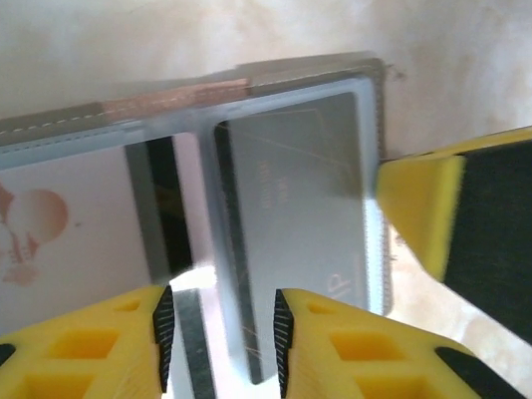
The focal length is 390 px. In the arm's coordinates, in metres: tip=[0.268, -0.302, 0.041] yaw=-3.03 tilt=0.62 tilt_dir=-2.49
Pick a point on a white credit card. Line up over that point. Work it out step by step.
White credit card: pixel (20, 250)
Going straight down, the gripper lands at: (193, 279)
Error right in the picture ≈ -0.042 m
Error up in the picture ≈ 0.015 m
Picture right, in the arm's axes = (cos(yaw), sin(yaw)) = (cos(-3.03), sin(-3.03)) = (-0.994, -0.111)
Picture up, in the arm's axes = (-sin(yaw), cos(yaw)) = (0.111, -0.994)
Move = error right × picture right + error up × picture up = -0.042 × (-0.994, -0.111) + 0.015 × (0.111, -0.994) = (0.043, -0.010) m
Goal = tip + move = (0.268, -0.302) + (0.043, -0.010) = (0.311, -0.312) m
Length of the move = √(0.043² + (-0.010)²) = 0.044 m
Lined up before the move (within 0.02 m)? 0.044 ≥ 0.02, so no
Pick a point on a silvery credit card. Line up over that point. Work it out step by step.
Silvery credit card: pixel (298, 191)
Going straight down, the gripper lands at: (193, 279)
Error right in the picture ≈ 0.035 m
Error up in the picture ≈ 0.021 m
Picture right, in the arm's axes = (cos(yaw), sin(yaw)) = (cos(-3.03), sin(-3.03)) = (-0.994, -0.111)
Picture up, in the arm's axes = (-sin(yaw), cos(yaw)) = (0.111, -0.994)
Move = error right × picture right + error up × picture up = 0.035 × (-0.994, -0.111) + 0.021 × (0.111, -0.994) = (-0.032, -0.025) m
Goal = tip + move = (0.268, -0.302) + (-0.032, -0.025) = (0.236, -0.327) m
Length of the move = √((-0.032)² + (-0.025)²) = 0.041 m
Lined up before the move (within 0.02 m)? 0.041 ≥ 0.02, so no
